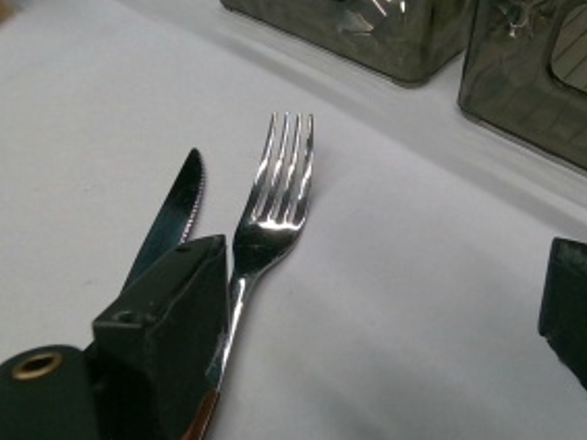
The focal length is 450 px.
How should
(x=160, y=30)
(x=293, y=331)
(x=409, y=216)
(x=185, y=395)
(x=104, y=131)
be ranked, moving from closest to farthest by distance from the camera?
(x=185, y=395) → (x=293, y=331) → (x=409, y=216) → (x=104, y=131) → (x=160, y=30)

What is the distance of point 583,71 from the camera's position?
19.2 cm

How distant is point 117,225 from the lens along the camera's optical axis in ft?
0.60

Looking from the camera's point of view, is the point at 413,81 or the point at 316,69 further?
the point at 316,69

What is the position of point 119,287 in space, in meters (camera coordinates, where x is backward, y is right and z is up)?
(-0.164, -0.060, -0.024)

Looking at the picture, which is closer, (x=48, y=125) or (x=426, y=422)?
(x=426, y=422)

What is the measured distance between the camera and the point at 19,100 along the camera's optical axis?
24.9 cm

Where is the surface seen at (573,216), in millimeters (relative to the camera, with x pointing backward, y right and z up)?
(-153, 101, 1)

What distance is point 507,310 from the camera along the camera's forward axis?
135mm

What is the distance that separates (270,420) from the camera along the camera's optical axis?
0.13 m

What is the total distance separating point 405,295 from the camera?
0.473ft

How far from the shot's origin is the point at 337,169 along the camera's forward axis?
0.18 m

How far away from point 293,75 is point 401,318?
0.14 m

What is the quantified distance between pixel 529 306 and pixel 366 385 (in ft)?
0.19

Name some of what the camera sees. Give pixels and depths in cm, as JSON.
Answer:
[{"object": "fork", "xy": [274, 202], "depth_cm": 17.6}, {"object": "serrated knife", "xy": [173, 208], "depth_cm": 18.1}]

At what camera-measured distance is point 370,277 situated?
5.93 inches

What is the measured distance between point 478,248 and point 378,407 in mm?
64

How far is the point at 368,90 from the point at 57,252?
14.8 centimetres
